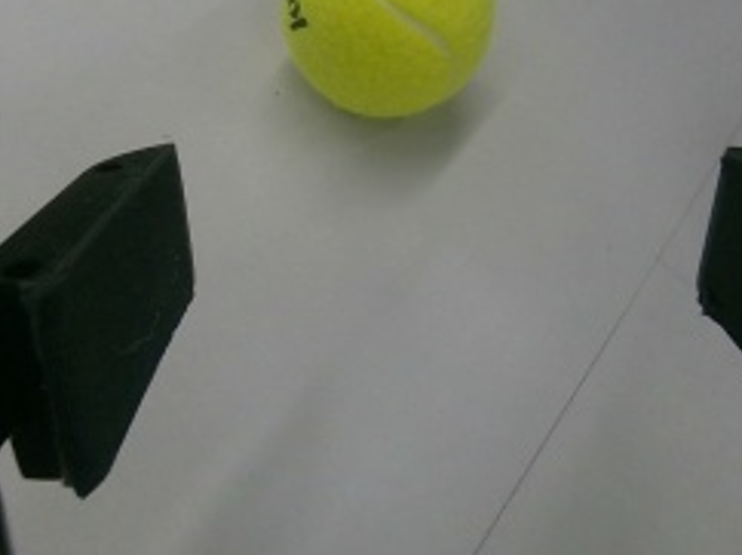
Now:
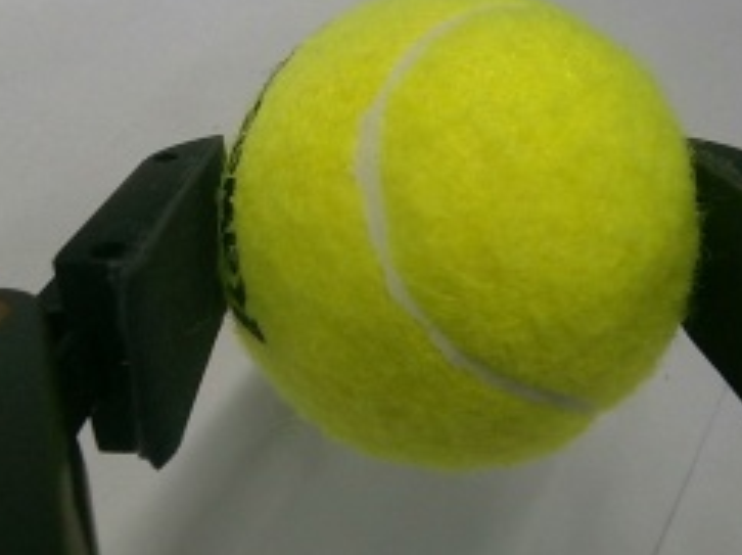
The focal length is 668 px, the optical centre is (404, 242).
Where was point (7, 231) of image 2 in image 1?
[112, 117]
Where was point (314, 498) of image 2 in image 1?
[330, 306]
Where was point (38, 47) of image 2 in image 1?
out of view
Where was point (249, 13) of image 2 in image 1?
out of view
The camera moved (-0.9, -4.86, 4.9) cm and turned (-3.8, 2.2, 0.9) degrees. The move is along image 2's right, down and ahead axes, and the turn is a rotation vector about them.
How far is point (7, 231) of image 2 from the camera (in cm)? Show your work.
In image 1: (112, 117)
Lens distortion: small
With the camera's turn undone = (112, 117) rotated by (3.8, -2.2, -0.9) degrees = (74, 73)
Parallax in y = 73 − 231 = -158 px
Pixels from centre = 73 − 242 = -169 px
Depth = (focal length × move down − pixels from centre × move ahead) / parallax = (668 × (-4.86) − (-169) × 4.9) / (-158) = (-3246.48 − (-828.1)) / (-158) = -2418.38 / (-158) = 15.3 cm
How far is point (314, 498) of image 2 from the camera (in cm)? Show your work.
In image 1: (330, 306)
Lens distortion: small
With the camera's turn undone = (330, 306) rotated by (3.8, -2.2, -0.9) degrees = (305, 263)
Parallax in y = 263 − 498 = -235 px
Pixels from centre = 263 − 242 = 21 px
Depth = (focal length × move down − pixels from centre × move ahead) / parallax = (668 × (-4.86) − 21 × 4.9) / (-235) = (-3246.48 − 102.9) / (-235) = -3349.38 / (-235) = 14.3 cm
